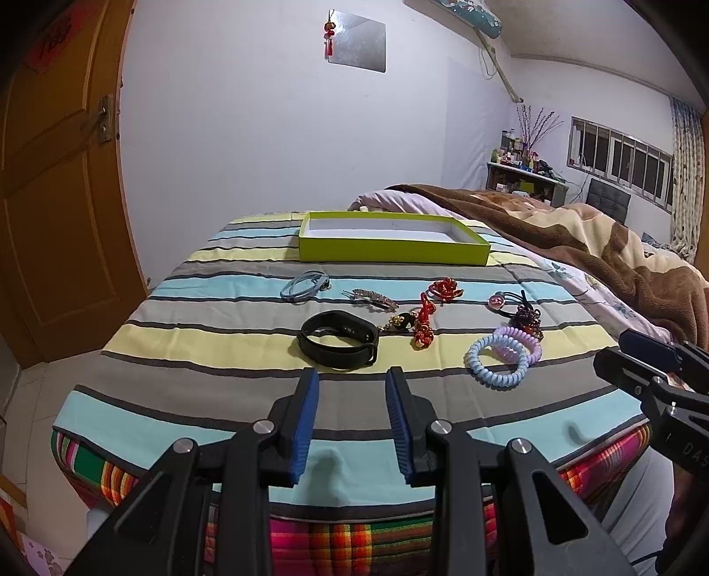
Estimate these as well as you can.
The scene depth at the spot at [349, 110] is 125.3 cm.
The scene depth at the spot at [415, 105] is 143.0 cm.
The scene depth at the spot at [383, 320] is 25.7 cm.
The scene depth at the spot at [513, 386] is 18.2 cm.
The scene depth at the spot at [156, 300] is 26.7 cm.
The scene depth at the spot at [183, 409] is 15.4 cm.
